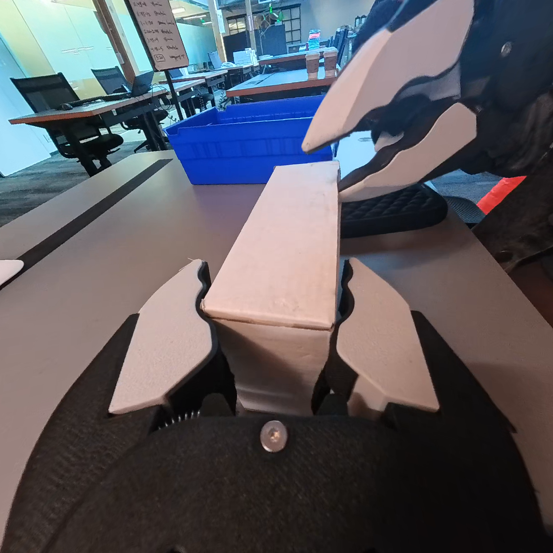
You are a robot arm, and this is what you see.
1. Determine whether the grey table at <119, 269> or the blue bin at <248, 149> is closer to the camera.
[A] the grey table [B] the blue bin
A
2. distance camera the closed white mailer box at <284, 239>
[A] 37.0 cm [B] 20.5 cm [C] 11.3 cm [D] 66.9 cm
C
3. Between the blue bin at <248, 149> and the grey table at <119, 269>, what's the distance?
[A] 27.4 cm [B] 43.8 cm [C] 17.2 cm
A
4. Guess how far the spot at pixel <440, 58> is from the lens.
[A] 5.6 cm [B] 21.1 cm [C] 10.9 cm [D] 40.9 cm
C
